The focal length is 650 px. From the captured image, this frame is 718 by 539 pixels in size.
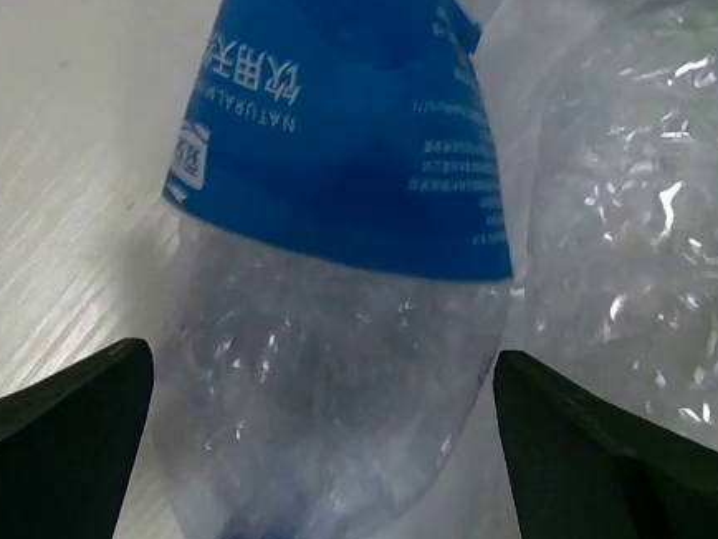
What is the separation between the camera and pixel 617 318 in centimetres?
18.7

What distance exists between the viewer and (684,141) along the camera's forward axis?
18.6 centimetres

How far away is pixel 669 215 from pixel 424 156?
104 millimetres

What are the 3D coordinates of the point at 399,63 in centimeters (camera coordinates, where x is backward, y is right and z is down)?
(-11.2, 0.7, -3.5)

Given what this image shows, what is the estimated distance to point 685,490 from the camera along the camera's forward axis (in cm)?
7.0

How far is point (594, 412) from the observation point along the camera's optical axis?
0.103 metres

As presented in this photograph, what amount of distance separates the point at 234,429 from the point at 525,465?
82 millimetres

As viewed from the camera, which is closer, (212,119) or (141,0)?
(212,119)

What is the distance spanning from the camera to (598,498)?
0.090 meters

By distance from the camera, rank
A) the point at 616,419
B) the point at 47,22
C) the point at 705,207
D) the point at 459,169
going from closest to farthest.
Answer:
the point at 616,419 → the point at 459,169 → the point at 47,22 → the point at 705,207

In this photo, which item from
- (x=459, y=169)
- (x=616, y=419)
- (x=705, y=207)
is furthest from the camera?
(x=705, y=207)

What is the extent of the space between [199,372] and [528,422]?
3.48 inches

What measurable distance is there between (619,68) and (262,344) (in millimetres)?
124

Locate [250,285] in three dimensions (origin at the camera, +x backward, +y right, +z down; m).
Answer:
(-0.171, -0.029, 0.004)

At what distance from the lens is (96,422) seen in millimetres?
120

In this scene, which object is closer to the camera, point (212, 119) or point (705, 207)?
point (212, 119)

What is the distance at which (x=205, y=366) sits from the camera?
171mm

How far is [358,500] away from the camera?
0.591ft

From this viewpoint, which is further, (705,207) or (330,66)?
(705,207)

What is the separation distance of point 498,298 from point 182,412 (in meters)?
0.091

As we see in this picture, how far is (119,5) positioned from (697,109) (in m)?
0.158

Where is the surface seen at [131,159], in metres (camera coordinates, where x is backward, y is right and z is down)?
(-0.165, -0.058, -0.028)

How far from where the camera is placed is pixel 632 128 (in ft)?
0.601
